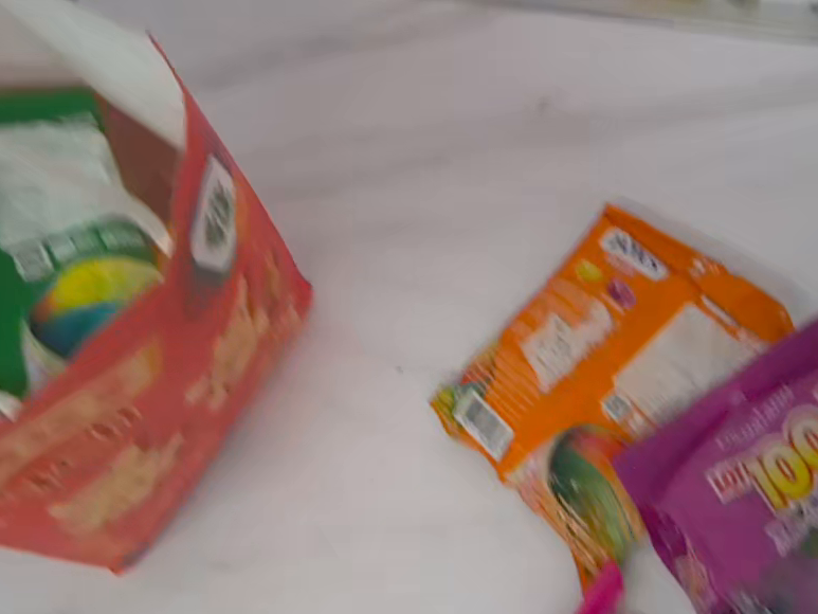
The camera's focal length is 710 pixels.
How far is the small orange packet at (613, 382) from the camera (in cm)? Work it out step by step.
Physical size ≈ 16.0 cm
Edge pixels: (517, 489), (722, 264)
Size in pixels = sqrt((722 - 517)^2 + (489 - 264)^2) = 304 px
Distance = focal length * physical size / size in pixels = 710 * 16.0 / 304 = 37.4 cm
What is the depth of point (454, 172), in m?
0.49
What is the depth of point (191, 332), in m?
0.29
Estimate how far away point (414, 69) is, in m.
0.54
